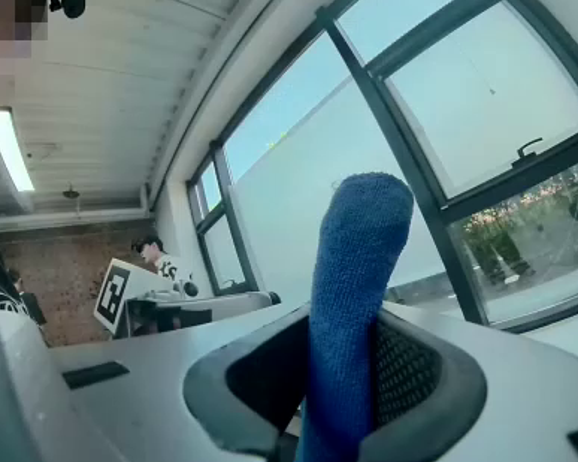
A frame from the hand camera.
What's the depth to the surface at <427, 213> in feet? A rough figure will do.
Approx. 3 feet
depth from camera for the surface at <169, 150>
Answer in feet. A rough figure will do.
Approx. 8 feet
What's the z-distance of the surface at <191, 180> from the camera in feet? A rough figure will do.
Approx. 10 feet
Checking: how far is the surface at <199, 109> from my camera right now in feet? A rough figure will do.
Approx. 6 feet
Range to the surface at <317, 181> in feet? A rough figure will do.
Approx. 5 feet
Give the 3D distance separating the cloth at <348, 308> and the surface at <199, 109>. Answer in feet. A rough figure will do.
Approx. 8 feet
